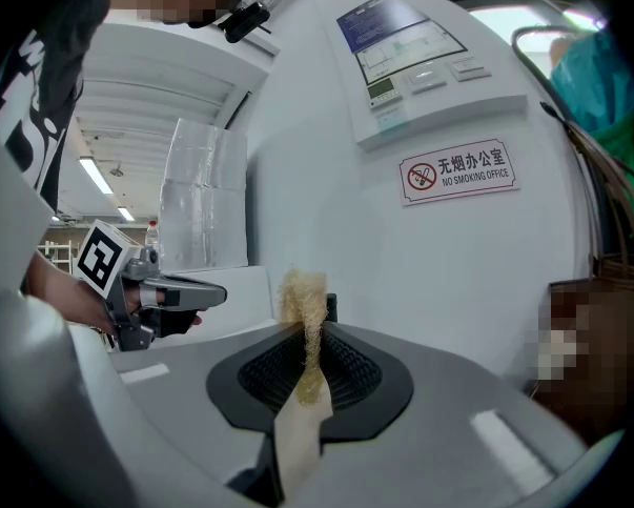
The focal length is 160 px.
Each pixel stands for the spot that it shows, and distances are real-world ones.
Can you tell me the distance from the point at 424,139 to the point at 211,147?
804 mm

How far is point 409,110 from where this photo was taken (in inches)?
9.60

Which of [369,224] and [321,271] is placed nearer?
[369,224]

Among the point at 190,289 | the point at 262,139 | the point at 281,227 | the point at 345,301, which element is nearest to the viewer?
the point at 190,289

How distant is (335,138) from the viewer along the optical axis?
1.414 feet

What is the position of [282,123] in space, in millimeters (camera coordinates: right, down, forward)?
(-165, -617, 612)

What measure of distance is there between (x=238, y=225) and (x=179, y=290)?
572 mm

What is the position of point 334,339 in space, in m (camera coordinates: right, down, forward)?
(0.010, 0.050, 0.087)

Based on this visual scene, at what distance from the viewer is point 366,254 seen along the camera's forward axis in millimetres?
394

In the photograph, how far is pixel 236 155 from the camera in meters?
0.641

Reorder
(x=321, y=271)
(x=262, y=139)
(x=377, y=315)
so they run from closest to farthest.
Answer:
(x=377, y=315)
(x=321, y=271)
(x=262, y=139)

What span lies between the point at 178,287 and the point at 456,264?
1.469ft

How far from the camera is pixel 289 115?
576 millimetres

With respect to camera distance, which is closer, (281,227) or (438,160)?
(438,160)

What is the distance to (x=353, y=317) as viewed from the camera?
1.371 ft

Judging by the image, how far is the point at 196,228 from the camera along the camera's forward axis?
524 mm

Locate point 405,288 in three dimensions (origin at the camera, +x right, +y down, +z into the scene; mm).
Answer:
(199, 80, 330)

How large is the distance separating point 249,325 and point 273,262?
0.907ft

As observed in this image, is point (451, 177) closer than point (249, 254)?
Yes

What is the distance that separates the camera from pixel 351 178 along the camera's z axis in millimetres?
410

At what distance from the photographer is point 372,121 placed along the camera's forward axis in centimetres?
30.6

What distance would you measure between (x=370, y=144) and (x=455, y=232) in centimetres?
28.8

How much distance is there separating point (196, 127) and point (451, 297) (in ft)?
3.508
